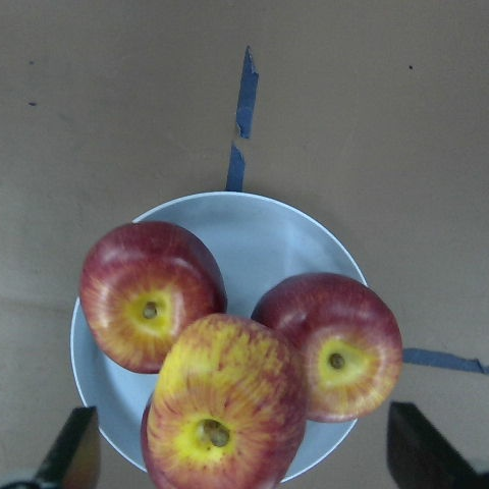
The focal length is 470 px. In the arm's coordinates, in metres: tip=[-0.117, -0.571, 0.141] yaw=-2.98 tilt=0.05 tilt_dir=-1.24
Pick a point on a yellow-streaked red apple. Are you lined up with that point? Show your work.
Yellow-streaked red apple: at (222, 427)
Where the gripper would land: (240, 408)
Gap right in the picture ≈ -0.007 m
Gap up in the picture ≈ -0.009 m
Picture right, in the arm's axes = (cos(yaw), sin(yaw)) = (cos(-2.98), sin(-2.98)) = (-0.987, -0.161)
Picture up, in the arm's axes = (-sin(yaw), cos(yaw)) = (0.161, -0.987)
Move = gap right · picture right + gap up · picture up = -0.007 · (-0.987, -0.161) + (-0.009) · (0.161, -0.987) = (0.005, 0.010) m
Goal = tip + move = (-0.117, -0.571) + (0.005, 0.010) = (-0.112, -0.561) m
Distance to move = √(0.005² + 0.010²) = 0.011 m
Lined up (within 0.02 m)? 0.011 < 0.02, so yes
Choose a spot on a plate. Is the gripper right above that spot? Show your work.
Plate: at (263, 241)
Where the gripper would land: (240, 408)
Gap right in the picture ≈ 0.021 m
Gap up in the picture ≈ 0.055 m
Picture right, in the arm's axes = (cos(yaw), sin(yaw)) = (cos(-2.98), sin(-2.98)) = (-0.987, -0.161)
Picture up, in the arm's axes = (-sin(yaw), cos(yaw)) = (0.161, -0.987)
Move = gap right · picture right + gap up · picture up = 0.021 · (-0.987, -0.161) + 0.055 · (0.161, -0.987) = (-0.012, -0.058) m
Goal = tip + move = (-0.117, -0.571) + (-0.012, -0.058) = (-0.129, -0.629) m
Distance to move = √((-0.012)² + (-0.058)²) = 0.059 m
Lined up (within 0.02 m)? 0.059 ≥ 0.02, so no
